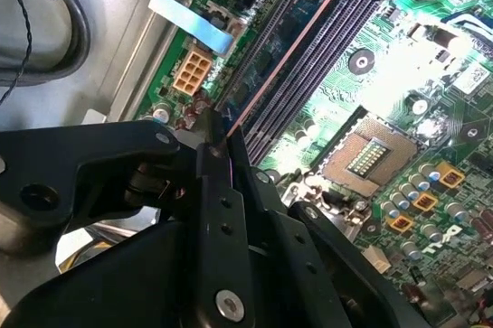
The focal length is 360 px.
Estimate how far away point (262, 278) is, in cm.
8.2
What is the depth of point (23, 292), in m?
0.061
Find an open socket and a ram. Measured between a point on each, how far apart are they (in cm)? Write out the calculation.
Open socket: at (366, 157), depth ≈ 18.9 cm
Ram: at (298, 45), depth ≈ 15.5 cm
Offset across the image ≈ 6.7 cm
Depth offset = 18.9 - 15.5 = 3.4 cm
Total distance = sqrt(offset across the image^2 + depth offset^2) = sqrt(6.7^2 + 3.4^2) = 7.5 cm
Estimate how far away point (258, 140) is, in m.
0.178
